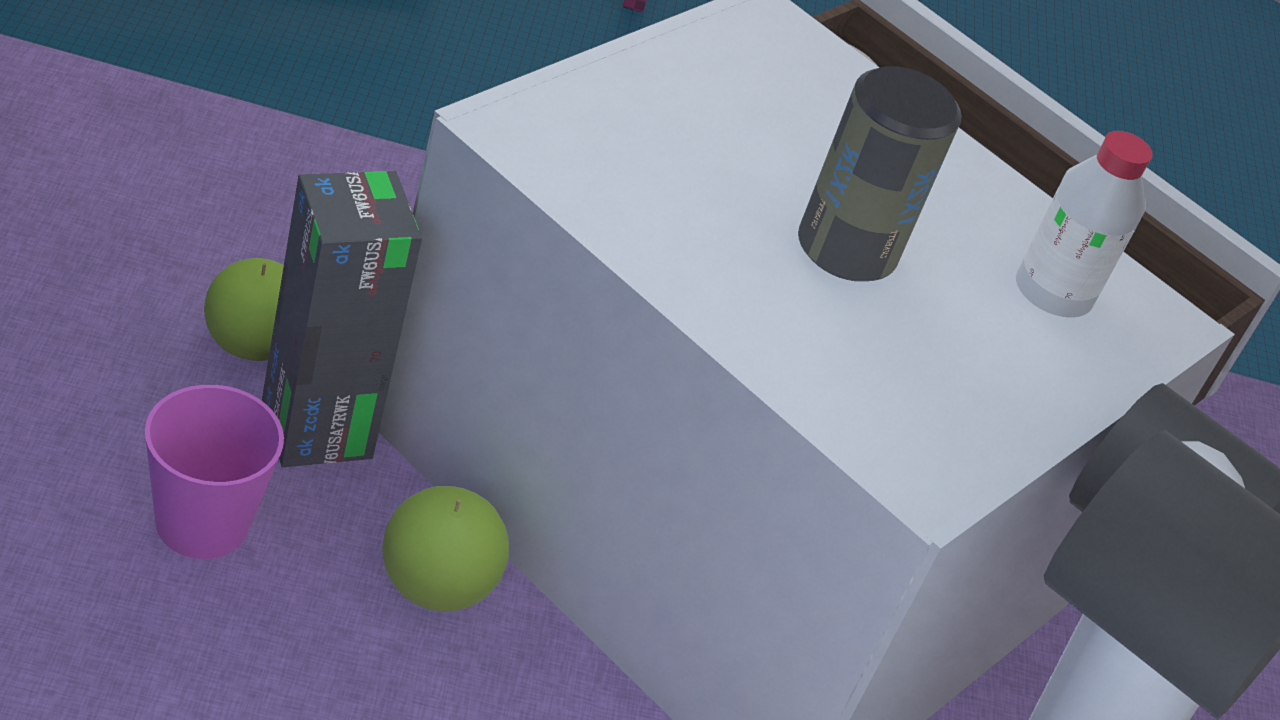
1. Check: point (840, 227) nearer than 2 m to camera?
yep
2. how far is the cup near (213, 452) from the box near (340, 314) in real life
roughly 0.13 m
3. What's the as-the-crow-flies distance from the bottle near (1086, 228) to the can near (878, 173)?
roughly 0.14 m
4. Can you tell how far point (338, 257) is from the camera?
roughly 1.28 m
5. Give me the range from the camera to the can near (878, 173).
roughly 1.19 m
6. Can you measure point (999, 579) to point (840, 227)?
roughly 0.24 m
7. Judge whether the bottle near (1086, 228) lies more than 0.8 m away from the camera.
yep
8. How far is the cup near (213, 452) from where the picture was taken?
roughly 1.35 m
